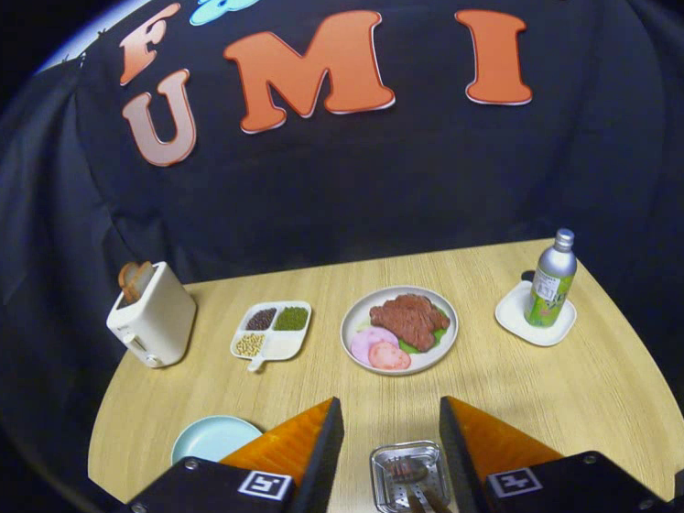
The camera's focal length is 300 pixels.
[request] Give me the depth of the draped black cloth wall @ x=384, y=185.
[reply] 65.9 cm
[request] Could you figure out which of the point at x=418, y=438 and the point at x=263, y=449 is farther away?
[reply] the point at x=418, y=438
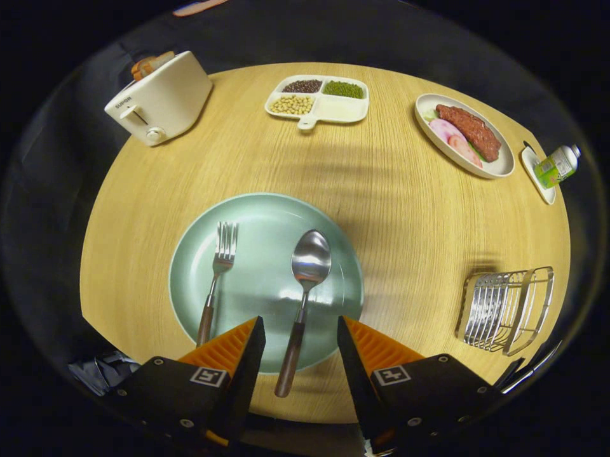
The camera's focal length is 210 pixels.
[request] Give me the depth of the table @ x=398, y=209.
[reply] 23.4 cm
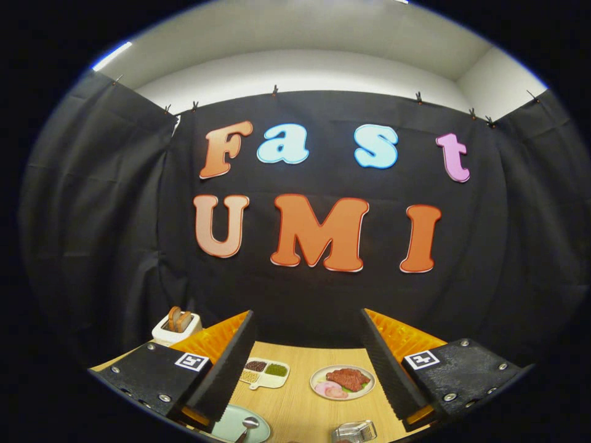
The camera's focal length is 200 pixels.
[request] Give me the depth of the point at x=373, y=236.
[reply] 70.4 cm
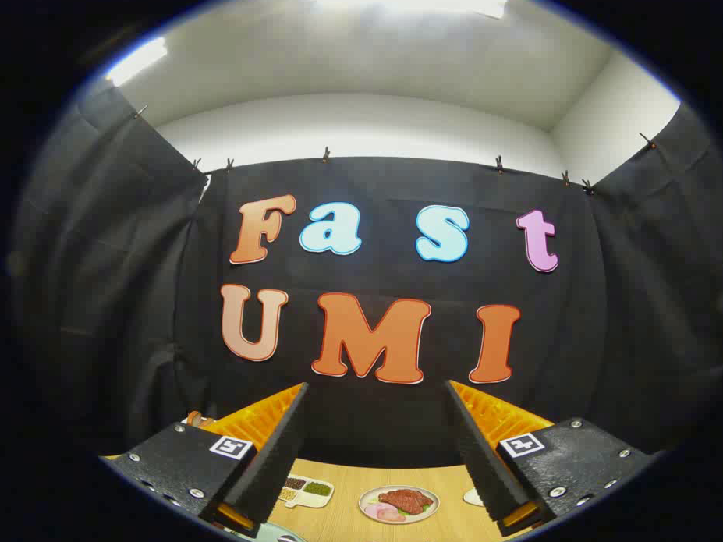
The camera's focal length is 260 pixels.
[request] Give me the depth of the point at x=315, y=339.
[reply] 78.0 cm
